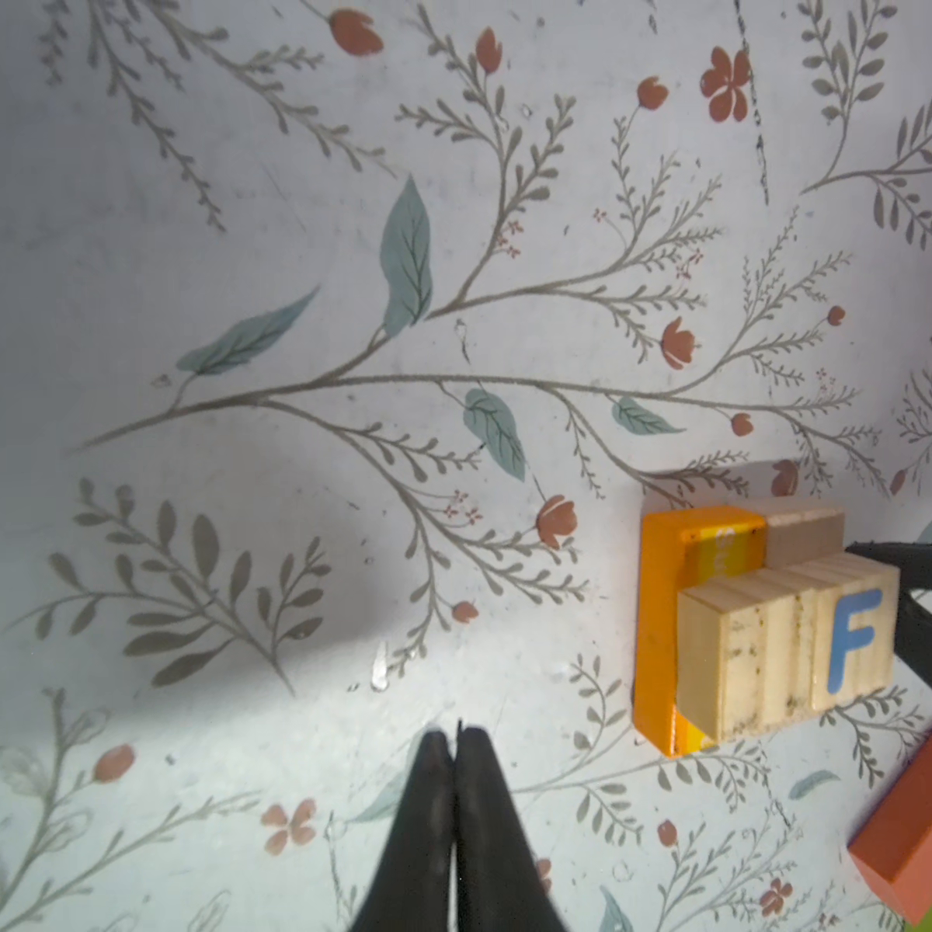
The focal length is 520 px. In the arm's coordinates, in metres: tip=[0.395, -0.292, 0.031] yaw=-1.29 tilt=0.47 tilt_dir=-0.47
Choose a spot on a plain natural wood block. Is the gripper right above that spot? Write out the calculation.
Plain natural wood block: at (806, 522)
Where the gripper would land: (412, 678)
Gap right in the picture ≈ 0.105 m
Gap up in the picture ≈ 0.029 m
Picture right, in the arm's axes = (cos(yaw), sin(yaw)) = (cos(-1.29), sin(-1.29)) = (0.277, -0.961)
Picture up, in the arm's axes = (-sin(yaw), cos(yaw)) = (0.961, 0.277)
Move = gap right × picture right + gap up × picture up = 0.105 × (0.277, -0.961) + 0.029 × (0.961, 0.277) = (0.057, -0.093) m
Goal = tip + move = (0.395, -0.292) + (0.057, -0.093) = (0.452, -0.385) m
Distance to move = √(0.057² + (-0.093)²) = 0.109 m
Lined up (within 0.02 m)? 0.109 ≥ 0.02, so no
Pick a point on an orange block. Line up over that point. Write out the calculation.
Orange block: at (909, 849)
Where the gripper would land: (412, 678)
Gap right in the picture ≈ 0.176 m
Gap up in the picture ≈ -0.087 m
Picture right, in the arm's axes = (cos(yaw), sin(yaw)) = (cos(-1.29), sin(-1.29)) = (0.277, -0.961)
Picture up, in the arm's axes = (-sin(yaw), cos(yaw)) = (0.961, 0.277)
Move = gap right × picture right + gap up × picture up = 0.176 × (0.277, -0.961) + (-0.087) × (0.961, 0.277) = (-0.035, -0.193) m
Goal = tip + move = (0.395, -0.292) + (-0.035, -0.193) = (0.360, -0.485) m
Distance to move = √((-0.035)² + (-0.193)²) = 0.196 m
Already lined up (within 0.02 m)? 0.196 ≥ 0.02, so no
